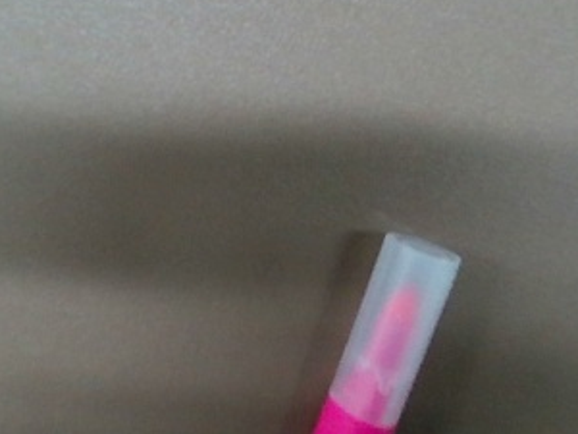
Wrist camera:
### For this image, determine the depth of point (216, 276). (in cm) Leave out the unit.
14.2

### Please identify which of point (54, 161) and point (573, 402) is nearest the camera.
point (54, 161)

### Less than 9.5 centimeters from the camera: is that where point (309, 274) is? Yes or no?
No.

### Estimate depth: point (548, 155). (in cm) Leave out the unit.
14.5

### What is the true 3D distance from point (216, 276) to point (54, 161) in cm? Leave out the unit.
3.7

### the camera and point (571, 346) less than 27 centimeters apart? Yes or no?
Yes.

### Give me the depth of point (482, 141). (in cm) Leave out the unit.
14.3

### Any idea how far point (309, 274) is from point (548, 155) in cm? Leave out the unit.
5.1

